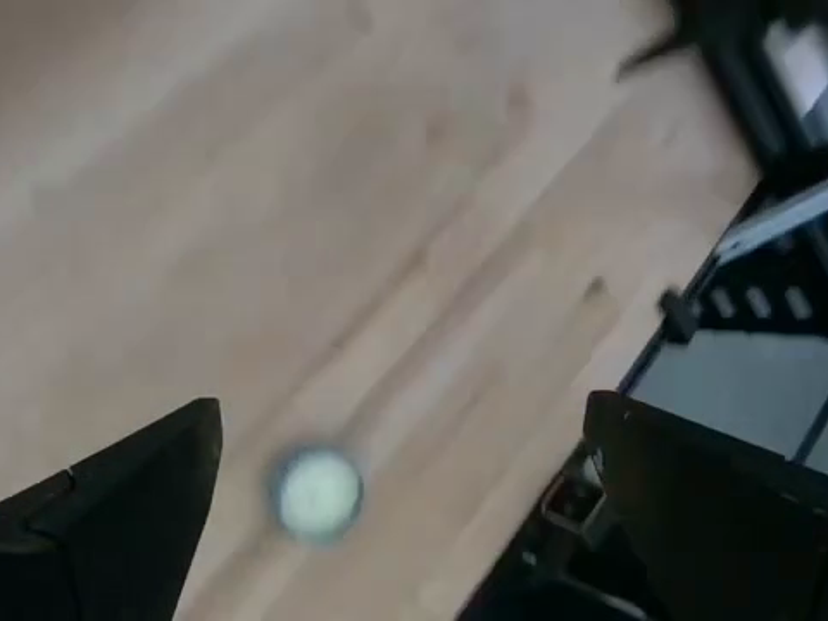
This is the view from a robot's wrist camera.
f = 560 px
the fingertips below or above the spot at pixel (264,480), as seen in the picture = Above.
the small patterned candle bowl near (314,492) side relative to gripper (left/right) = Left.
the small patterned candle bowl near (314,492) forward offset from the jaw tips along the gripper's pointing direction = 19.8 cm.
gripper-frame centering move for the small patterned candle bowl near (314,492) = Left 3.2 cm, then down 17.1 cm.
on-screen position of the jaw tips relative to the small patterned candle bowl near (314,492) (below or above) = Above.
